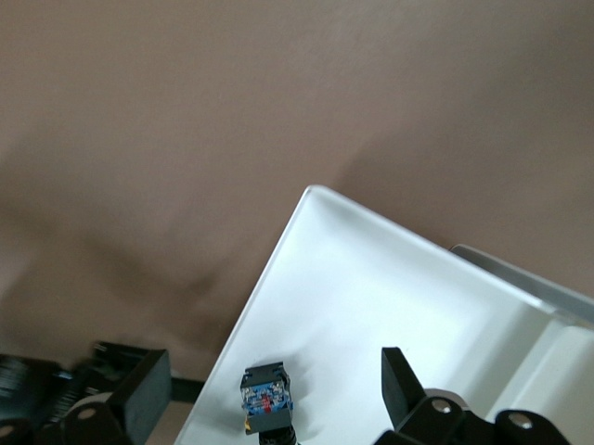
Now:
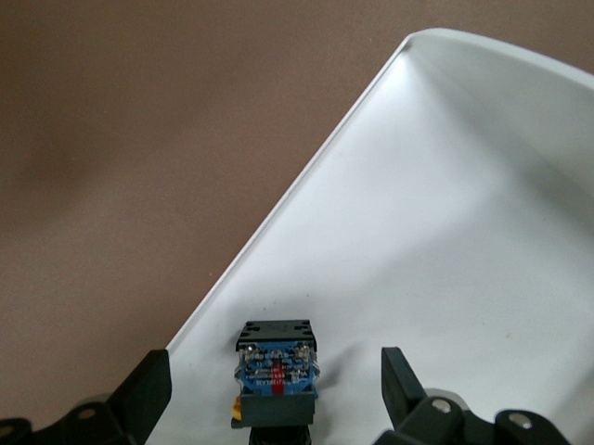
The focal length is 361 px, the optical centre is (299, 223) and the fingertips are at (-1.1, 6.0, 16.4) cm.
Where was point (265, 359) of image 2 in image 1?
[257, 395]
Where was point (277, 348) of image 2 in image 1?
[262, 387]
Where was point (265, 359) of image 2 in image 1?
[257, 395]
